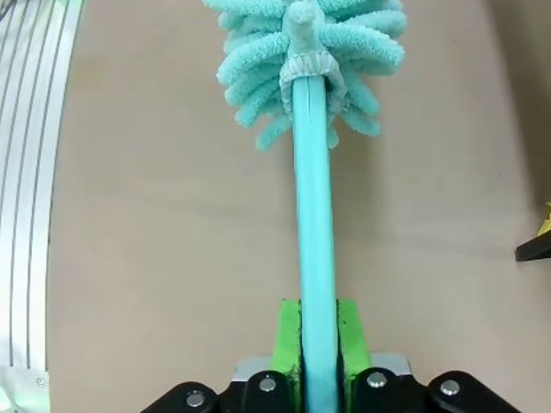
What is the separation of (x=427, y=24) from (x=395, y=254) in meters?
0.21

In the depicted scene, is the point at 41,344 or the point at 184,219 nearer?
the point at 184,219

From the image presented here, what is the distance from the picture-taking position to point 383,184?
0.37 meters

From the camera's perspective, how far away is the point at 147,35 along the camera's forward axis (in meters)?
0.44

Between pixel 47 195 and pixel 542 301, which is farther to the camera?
pixel 47 195

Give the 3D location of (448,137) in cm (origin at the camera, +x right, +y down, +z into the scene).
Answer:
(14.1, -5.6, 37.1)

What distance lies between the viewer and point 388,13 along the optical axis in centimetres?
13.9

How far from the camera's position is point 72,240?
40.3cm

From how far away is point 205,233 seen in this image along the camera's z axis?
0.39 metres

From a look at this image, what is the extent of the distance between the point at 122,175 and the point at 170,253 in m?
0.09

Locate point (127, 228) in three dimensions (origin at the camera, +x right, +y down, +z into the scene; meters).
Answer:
(-0.126, 0.019, 0.397)

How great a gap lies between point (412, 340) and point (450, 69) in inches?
9.06

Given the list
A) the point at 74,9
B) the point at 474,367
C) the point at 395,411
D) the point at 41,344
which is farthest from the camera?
the point at 74,9

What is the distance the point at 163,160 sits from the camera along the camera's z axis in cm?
40.6

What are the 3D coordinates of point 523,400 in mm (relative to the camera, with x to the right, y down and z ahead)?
(189, 152, 313)

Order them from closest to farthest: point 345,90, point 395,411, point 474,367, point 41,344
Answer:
point 395,411
point 345,90
point 474,367
point 41,344

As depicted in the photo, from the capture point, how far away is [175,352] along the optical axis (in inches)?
14.40

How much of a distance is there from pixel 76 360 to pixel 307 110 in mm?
346

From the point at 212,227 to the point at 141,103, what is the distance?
138 millimetres

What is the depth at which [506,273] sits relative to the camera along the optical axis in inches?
13.32

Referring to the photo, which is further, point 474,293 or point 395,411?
point 474,293

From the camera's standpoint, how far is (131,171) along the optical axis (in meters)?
0.41

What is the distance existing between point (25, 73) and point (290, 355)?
0.68 meters
